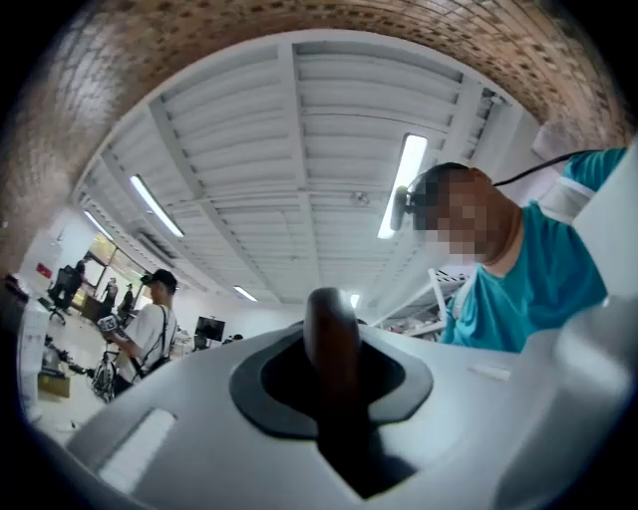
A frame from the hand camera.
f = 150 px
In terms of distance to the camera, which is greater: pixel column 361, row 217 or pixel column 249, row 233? pixel column 249, row 233
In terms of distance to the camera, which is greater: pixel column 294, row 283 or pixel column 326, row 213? pixel column 294, row 283
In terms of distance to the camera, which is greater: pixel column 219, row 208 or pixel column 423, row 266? pixel column 423, row 266
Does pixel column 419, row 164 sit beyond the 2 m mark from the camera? no
